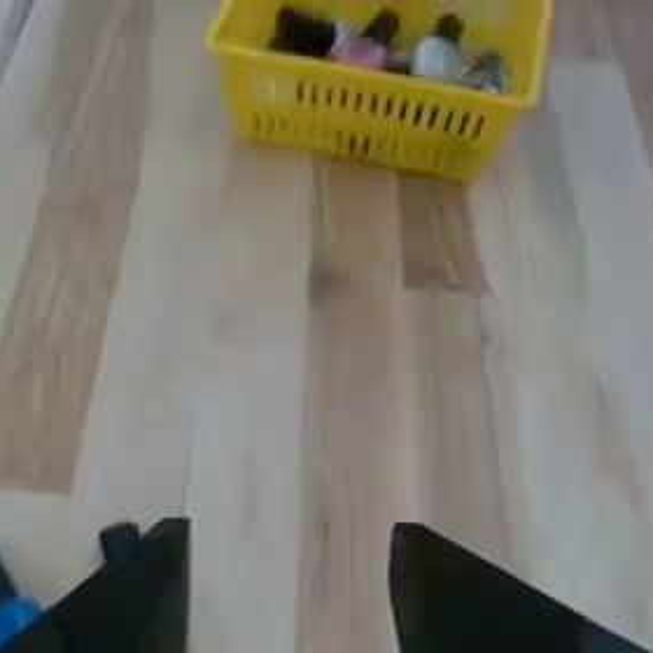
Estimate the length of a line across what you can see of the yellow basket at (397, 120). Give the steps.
True size ≈ 14.6 cm
Edges: (225, 90), (539, 90)
Size in the image = 539 - 225 = 314 px
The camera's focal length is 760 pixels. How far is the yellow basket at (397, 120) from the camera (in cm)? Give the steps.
Distance from the camera = focal length * true size / size in the image = 760 * 14.6 / 314 = 35.3 cm
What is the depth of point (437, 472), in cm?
29.9
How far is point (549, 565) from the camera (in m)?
0.279
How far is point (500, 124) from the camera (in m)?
0.345
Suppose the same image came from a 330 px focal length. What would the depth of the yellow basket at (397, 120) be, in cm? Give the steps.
Distance from the camera = focal length * true size / size in the image = 330 * 14.6 / 314 = 15.3 cm
